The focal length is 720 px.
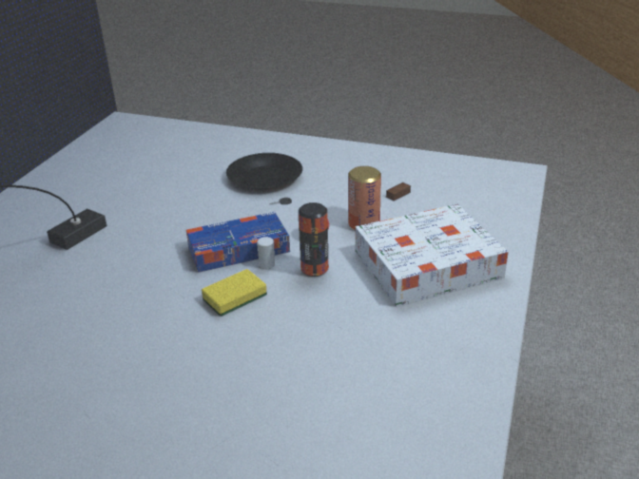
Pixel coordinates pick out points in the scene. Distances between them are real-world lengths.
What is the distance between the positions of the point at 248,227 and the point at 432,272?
15.04 inches

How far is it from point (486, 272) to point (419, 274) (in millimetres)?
141

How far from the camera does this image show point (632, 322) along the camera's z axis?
2.432 metres

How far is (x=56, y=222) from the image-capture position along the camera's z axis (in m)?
1.516

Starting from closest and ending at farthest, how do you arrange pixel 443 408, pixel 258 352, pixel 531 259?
pixel 443 408, pixel 258 352, pixel 531 259

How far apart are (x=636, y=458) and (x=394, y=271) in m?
1.173

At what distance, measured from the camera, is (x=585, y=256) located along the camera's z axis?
9.082 ft

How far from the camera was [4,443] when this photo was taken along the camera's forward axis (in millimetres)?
1022

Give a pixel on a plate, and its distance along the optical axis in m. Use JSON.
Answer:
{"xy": [264, 170], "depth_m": 1.681}

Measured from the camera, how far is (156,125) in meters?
1.915

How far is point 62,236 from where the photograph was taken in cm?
141.6

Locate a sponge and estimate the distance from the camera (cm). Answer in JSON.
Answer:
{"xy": [234, 292], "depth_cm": 125.9}

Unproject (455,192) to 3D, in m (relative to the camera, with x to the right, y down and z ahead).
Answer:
(0.303, -0.105, 1.582)

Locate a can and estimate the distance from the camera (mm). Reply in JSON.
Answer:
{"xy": [313, 239], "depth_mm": 1282}

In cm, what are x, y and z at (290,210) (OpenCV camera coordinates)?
(-6.2, -6.2, 153.5)

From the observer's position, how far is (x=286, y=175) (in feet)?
5.443

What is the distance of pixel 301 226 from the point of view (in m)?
1.279

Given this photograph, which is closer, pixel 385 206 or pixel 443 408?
pixel 443 408

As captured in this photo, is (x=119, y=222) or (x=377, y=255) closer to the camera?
(x=377, y=255)

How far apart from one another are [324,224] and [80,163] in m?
0.762
